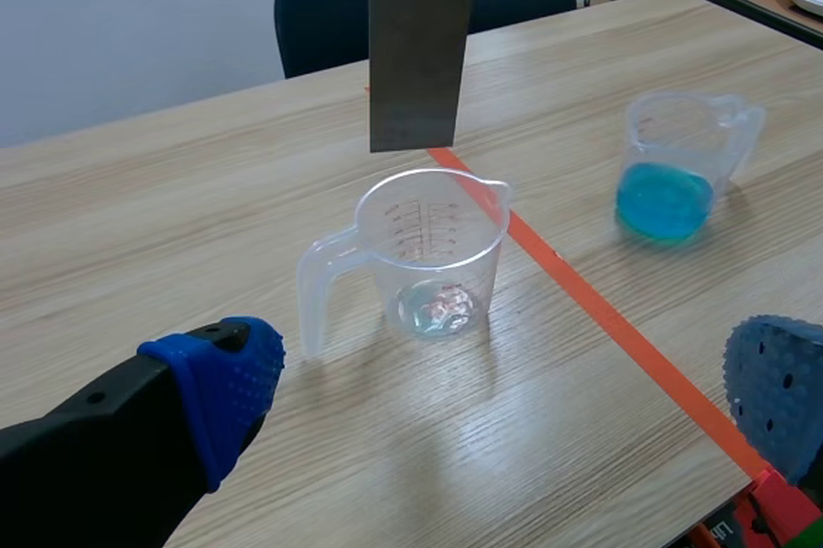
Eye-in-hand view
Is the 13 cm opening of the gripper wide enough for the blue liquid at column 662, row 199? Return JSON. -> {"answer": true}
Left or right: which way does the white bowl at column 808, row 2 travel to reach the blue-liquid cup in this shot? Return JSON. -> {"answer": "left"}
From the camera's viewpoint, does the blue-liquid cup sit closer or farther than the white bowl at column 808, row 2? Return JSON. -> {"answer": "closer"}
